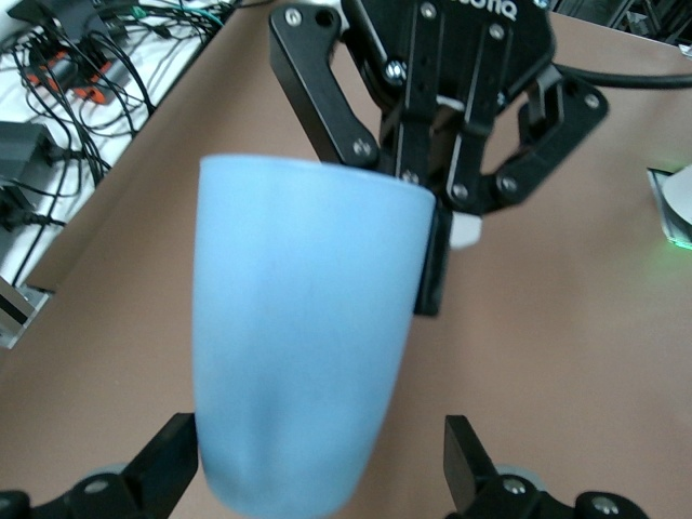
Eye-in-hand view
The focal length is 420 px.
The gripper-frame vertical offset from the gripper line to the light-blue cup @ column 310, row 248 comes out to 71 mm up.
The z-distance from the camera to the light-blue cup is 106 mm.
